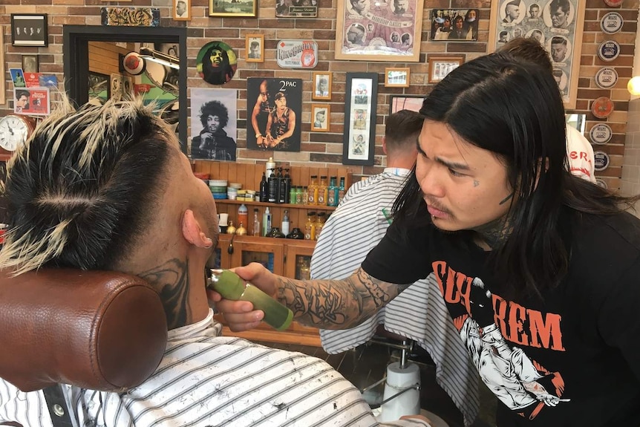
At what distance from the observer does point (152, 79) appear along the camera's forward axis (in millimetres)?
7031

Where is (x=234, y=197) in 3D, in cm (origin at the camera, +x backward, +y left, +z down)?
(-385, 68, -12)

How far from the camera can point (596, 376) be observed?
3.41ft

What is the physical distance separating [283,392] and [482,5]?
3458 mm

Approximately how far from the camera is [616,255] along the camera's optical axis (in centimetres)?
90

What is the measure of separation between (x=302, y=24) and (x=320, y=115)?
699mm

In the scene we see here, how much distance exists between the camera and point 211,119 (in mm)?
3883

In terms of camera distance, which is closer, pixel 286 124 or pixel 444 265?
pixel 444 265

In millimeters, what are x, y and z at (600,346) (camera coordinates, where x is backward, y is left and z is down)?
(-1001, -584, 277)

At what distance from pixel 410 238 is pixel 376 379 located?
214 cm

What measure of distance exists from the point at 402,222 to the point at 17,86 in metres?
4.05

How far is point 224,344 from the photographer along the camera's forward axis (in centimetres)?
92

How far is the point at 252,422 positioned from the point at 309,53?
10.8 ft

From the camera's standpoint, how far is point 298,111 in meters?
3.79

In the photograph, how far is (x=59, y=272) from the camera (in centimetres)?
72

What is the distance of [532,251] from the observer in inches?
38.9

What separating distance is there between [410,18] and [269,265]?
2143 mm

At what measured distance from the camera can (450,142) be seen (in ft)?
3.11

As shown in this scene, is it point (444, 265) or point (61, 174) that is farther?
point (444, 265)

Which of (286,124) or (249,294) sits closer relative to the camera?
(249,294)

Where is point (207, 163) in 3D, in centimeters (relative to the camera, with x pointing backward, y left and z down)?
(-396, 93, -41)

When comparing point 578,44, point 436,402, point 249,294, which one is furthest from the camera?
point 578,44

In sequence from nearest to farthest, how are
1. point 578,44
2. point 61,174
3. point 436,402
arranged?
1. point 61,174
2. point 436,402
3. point 578,44
